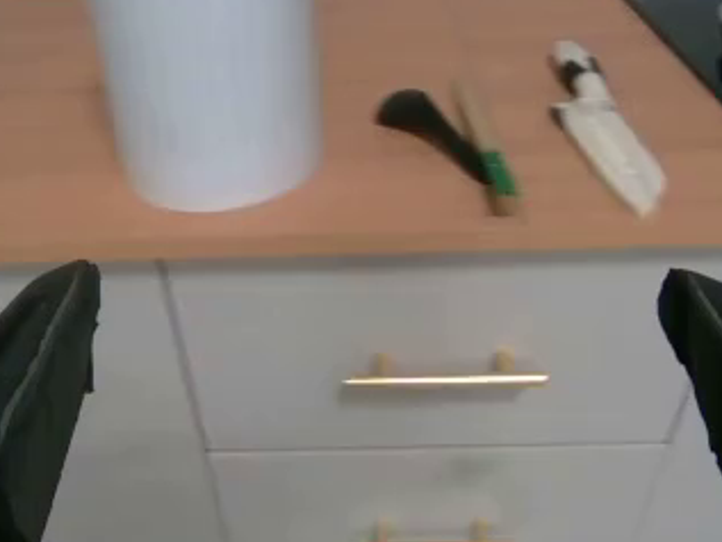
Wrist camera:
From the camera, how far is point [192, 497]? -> about 653 mm
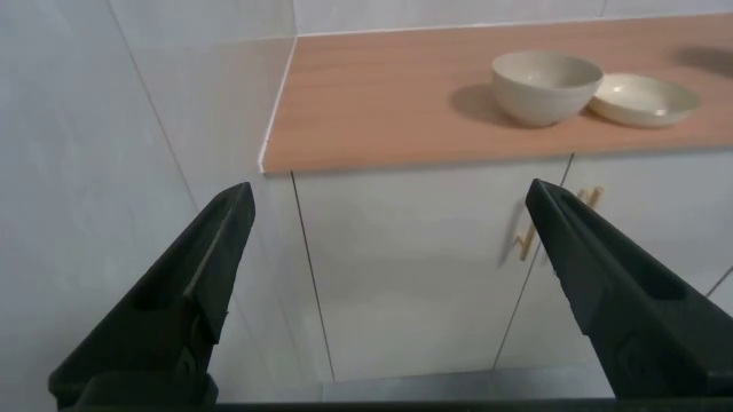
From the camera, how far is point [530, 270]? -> about 664 mm
